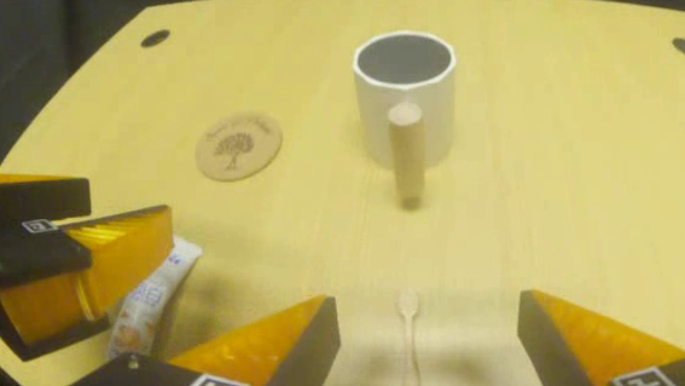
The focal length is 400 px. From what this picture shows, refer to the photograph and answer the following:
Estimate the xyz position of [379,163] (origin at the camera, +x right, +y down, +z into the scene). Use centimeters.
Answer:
(3.3, -2.9, 33.9)

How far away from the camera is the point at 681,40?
37.6 centimetres

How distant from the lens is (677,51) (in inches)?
14.28

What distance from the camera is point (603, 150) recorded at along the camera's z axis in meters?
0.300

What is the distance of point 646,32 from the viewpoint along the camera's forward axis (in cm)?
40.1

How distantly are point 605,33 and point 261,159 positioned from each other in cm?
50.1

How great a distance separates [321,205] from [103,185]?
0.255 meters

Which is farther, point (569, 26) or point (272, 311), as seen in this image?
point (569, 26)

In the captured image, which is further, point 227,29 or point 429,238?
point 227,29

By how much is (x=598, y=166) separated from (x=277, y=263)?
0.289 meters

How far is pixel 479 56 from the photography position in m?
0.422

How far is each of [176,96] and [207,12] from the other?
0.938ft

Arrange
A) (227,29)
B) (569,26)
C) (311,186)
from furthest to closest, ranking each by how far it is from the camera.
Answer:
1. (227,29)
2. (569,26)
3. (311,186)

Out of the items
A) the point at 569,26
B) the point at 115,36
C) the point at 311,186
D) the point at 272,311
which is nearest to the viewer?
the point at 272,311

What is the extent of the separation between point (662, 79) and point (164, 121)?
0.614 metres

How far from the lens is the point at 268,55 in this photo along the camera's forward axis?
0.483m

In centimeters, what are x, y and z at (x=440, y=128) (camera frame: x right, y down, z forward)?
(7.8, -5.8, 30.1)

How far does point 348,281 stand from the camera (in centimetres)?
27.7

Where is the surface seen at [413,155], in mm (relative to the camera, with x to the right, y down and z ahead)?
(47, -28, 251)

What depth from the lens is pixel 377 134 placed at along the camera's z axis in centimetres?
30.9

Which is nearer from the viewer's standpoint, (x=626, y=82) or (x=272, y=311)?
(x=272, y=311)

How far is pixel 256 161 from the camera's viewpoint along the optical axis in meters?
0.360

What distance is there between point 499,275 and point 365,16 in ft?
1.501
